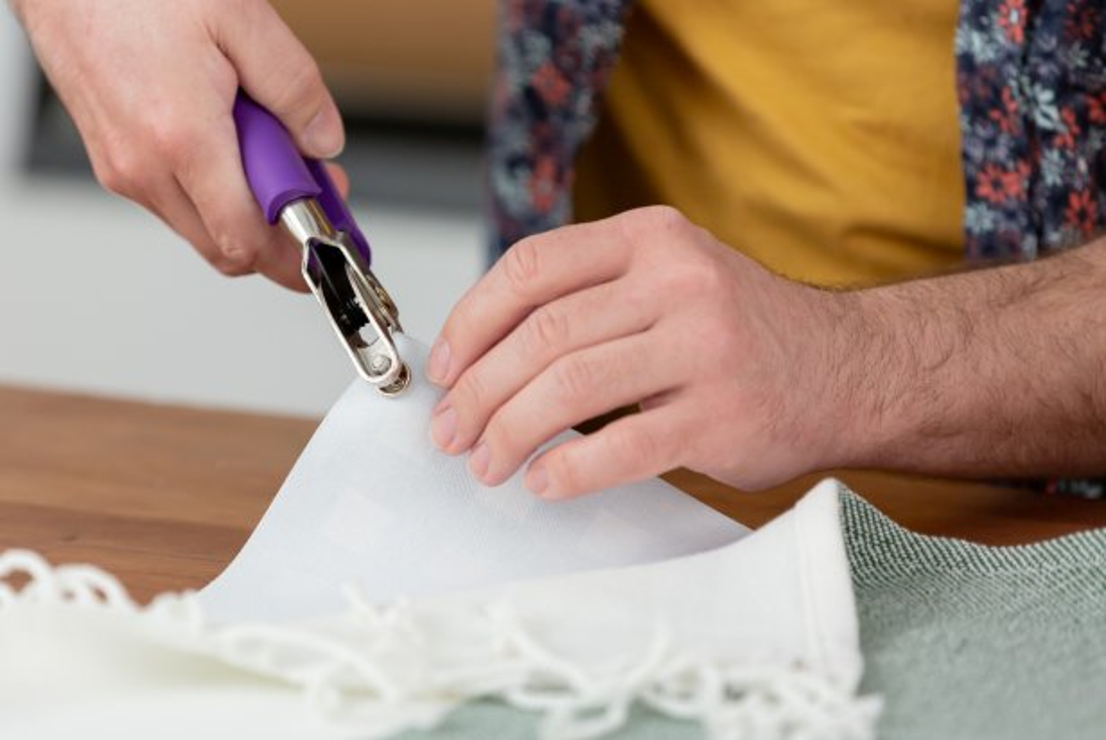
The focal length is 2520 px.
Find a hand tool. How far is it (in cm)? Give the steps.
Location: (324, 243)
Edges: (241, 92), (403, 387)
Size in pixels = √((403 - 241)² + (387 - 92)²) = 337 px
Actual size ≈ 11.0 cm
Depth = focal length × actual size / size in pixels = 2520 × 11.0 / 337 = 82.3 cm
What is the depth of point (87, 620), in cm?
67.6
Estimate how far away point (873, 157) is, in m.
1.101
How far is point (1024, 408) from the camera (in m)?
0.888
